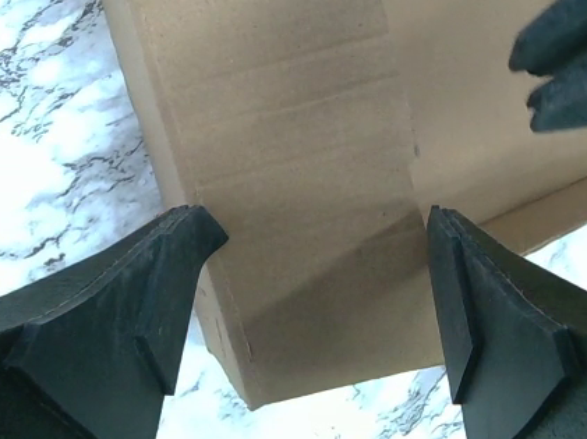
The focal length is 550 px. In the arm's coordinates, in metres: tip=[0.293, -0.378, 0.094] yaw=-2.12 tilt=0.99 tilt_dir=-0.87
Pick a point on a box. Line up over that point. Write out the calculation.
Box: at (315, 18)
Where the gripper would land: (311, 220)
Offset right in the picture ~ -0.003 m
Offset up in the picture ~ 0.053 m
Picture right, in the arm's axes = (cos(yaw), sin(yaw)) = (cos(-2.12), sin(-2.12)) = (-0.522, -0.853)
Picture up, in the arm's axes = (-sin(yaw), cos(yaw)) = (0.853, -0.522)
Move = offset right * picture right + offset up * picture up = -0.003 * (-0.522, -0.853) + 0.053 * (0.853, -0.522) = (0.047, -0.025) m
New position = tip + move = (0.293, -0.378) + (0.047, -0.025) = (0.340, -0.403) m
Length of the move = sqrt(0.047**2 + (-0.025)**2) = 0.053 m
Lined up to begin with (within 0.02 m)? 0.053 >= 0.02, so no
